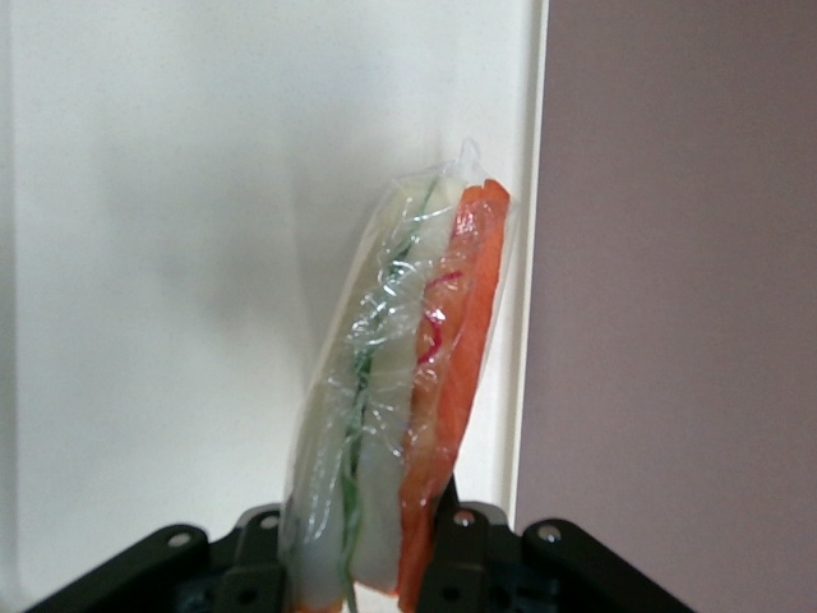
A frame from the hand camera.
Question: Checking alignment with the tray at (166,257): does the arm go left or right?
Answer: Left

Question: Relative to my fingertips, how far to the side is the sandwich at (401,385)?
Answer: Right 0.007 m

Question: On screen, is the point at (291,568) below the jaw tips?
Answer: Yes

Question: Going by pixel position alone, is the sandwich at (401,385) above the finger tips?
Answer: Yes

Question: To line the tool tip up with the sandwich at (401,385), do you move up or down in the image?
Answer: Up

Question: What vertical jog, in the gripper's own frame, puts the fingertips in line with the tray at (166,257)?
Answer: Up 0.066 m

